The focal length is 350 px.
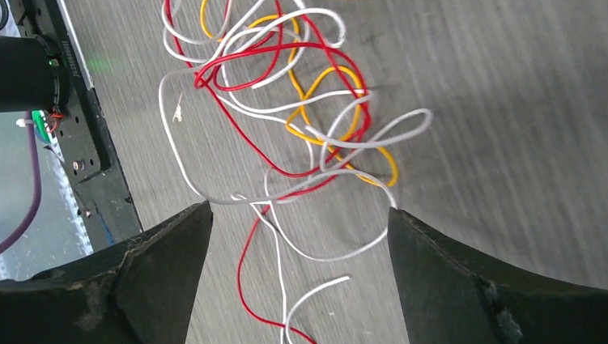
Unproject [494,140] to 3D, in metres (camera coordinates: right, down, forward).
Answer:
(0.075, -0.012, 0.137)

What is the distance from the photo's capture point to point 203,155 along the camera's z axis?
23.8cm

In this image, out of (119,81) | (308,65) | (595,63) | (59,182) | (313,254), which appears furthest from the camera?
(59,182)

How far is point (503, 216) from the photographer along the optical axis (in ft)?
0.462

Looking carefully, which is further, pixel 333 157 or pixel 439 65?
pixel 333 157

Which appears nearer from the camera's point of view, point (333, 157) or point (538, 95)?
point (538, 95)

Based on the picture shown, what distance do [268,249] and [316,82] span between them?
4.30 inches

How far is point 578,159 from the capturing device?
0.403 ft

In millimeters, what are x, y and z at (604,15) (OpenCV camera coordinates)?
(96, -50, 112)

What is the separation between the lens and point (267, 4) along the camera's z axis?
0.184 meters

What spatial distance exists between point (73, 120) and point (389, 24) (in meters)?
0.295

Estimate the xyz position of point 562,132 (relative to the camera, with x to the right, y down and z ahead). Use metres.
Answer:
(0.092, -0.014, 0.124)

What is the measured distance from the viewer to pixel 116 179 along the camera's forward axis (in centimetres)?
31.1

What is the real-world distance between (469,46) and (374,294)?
0.413ft

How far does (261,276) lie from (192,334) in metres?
0.117

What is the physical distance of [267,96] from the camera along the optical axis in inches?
7.71

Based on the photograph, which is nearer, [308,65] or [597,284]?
[597,284]

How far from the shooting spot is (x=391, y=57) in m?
0.153

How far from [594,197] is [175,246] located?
14.5 cm

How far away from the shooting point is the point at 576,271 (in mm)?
130

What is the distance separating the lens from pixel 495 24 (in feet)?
0.422

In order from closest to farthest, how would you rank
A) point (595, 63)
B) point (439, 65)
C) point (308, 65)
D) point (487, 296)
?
point (487, 296) → point (595, 63) → point (439, 65) → point (308, 65)

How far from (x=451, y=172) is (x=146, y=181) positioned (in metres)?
0.237
